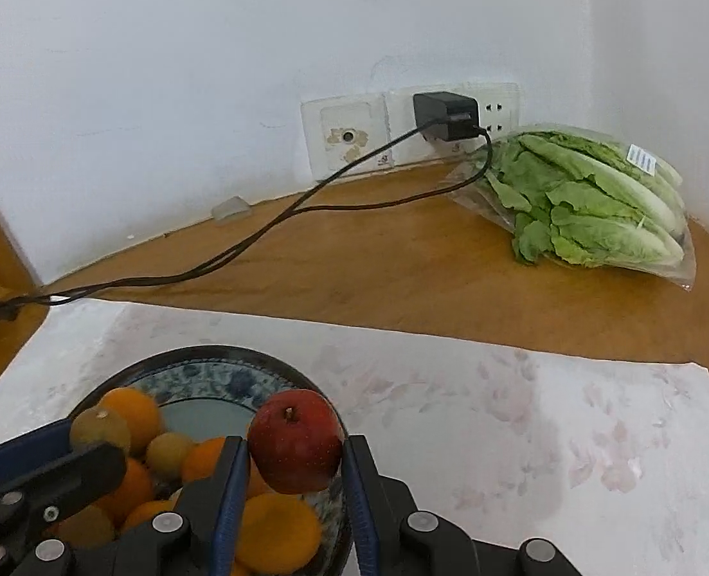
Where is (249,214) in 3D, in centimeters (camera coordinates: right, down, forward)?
(-10.3, -7.6, 38.6)

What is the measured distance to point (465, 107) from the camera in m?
0.34

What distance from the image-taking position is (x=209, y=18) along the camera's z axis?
28.3 centimetres

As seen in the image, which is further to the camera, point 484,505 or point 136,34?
point 136,34

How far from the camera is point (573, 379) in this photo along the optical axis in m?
0.20

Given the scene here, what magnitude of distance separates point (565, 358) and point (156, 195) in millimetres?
380

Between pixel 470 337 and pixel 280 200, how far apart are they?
0.25m

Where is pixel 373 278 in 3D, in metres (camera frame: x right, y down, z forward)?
(0.014, -0.007, 0.288)

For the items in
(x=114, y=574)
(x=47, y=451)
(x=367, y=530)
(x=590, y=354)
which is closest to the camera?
(x=114, y=574)

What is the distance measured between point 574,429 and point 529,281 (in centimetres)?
12.7

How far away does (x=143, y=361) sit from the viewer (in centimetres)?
20.7

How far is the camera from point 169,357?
210 mm

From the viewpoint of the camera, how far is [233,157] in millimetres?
369

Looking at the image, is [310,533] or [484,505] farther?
[484,505]

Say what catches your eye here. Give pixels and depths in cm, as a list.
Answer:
- red apple (295, 450): 10.3 cm

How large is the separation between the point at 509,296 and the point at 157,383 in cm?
23.5

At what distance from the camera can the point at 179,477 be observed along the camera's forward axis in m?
0.15

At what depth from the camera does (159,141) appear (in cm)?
33.1
